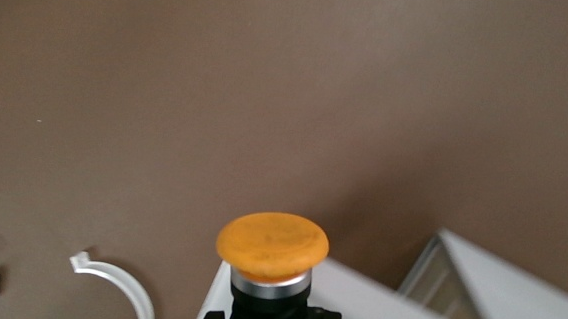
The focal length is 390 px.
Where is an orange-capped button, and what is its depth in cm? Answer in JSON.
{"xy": [270, 247], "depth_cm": 14.1}
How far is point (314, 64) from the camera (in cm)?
45.0
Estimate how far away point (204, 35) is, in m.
0.461
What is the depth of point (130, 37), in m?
0.476
